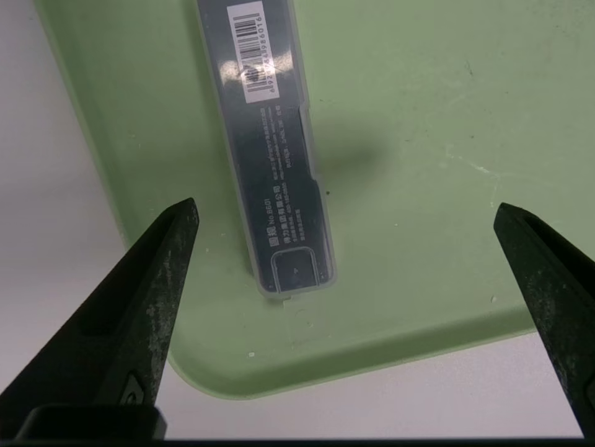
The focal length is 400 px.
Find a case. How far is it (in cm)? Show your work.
Pixel: (271, 156)
Opposite edges: (229, 150), (310, 135)
Size in the image = sqrt((310 - 229)**2 + (150 - 135)**2) = 82 px
Actual size ~ 3.2 cm
Depth = focal length * actual size / size in the image = 400 * 3.2 / 82 = 15.6 cm
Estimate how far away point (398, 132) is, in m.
0.173
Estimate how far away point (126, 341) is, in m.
0.074
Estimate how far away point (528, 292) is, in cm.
10.6
